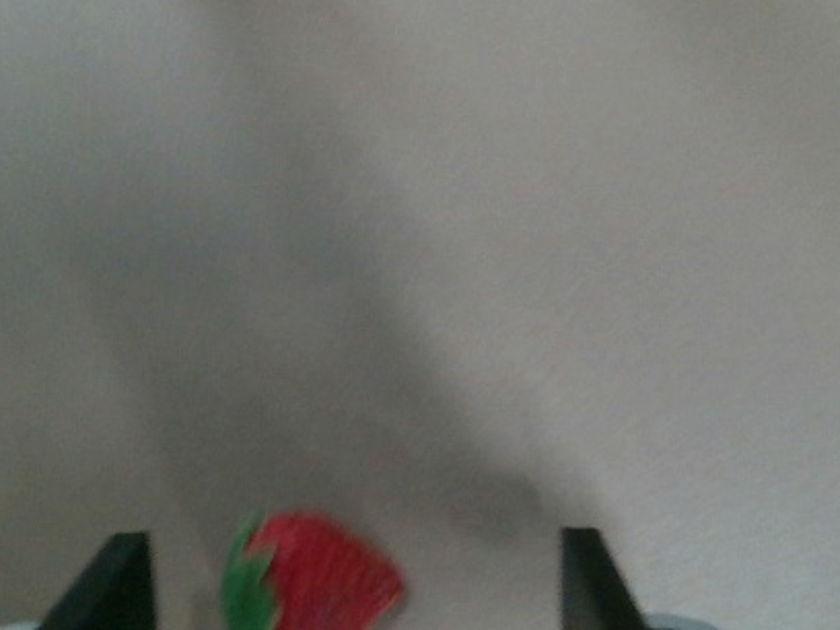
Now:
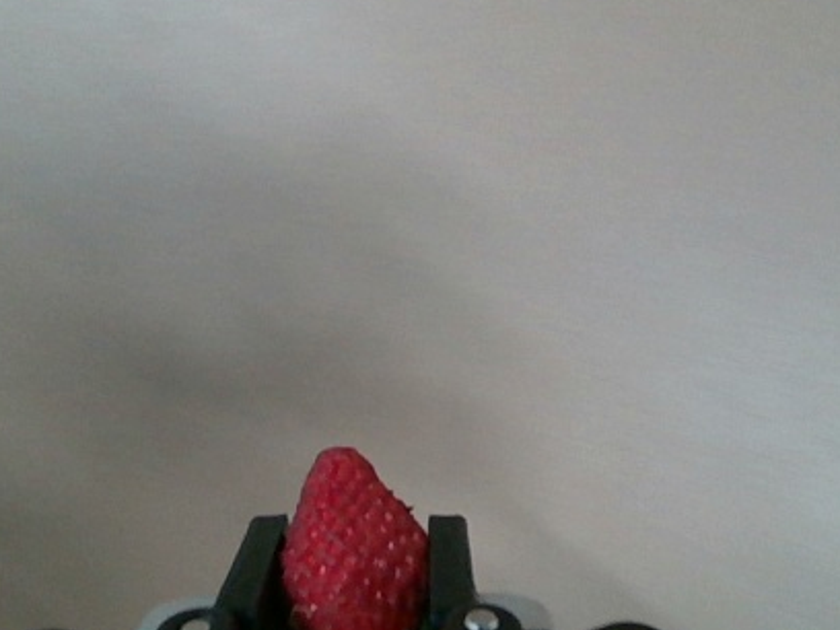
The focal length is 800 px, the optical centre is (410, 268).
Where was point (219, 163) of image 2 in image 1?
out of view
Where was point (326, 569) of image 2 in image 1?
moved
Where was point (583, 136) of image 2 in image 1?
out of view
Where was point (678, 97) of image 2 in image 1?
out of view
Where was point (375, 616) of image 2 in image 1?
moved
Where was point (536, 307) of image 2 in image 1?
out of view
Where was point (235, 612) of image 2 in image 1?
on the gripper
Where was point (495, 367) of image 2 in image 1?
out of view
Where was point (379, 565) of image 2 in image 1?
moved
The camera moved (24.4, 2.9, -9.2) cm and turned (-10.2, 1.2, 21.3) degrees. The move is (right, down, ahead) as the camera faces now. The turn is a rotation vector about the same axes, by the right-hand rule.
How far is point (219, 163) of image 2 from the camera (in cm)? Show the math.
In image 1: out of view, so can't triangulate
Depth by eye: about 26.2 cm
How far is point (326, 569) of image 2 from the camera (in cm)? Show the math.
In image 1: it moved, so can't triangulate
Depth by eye: about 13.4 cm
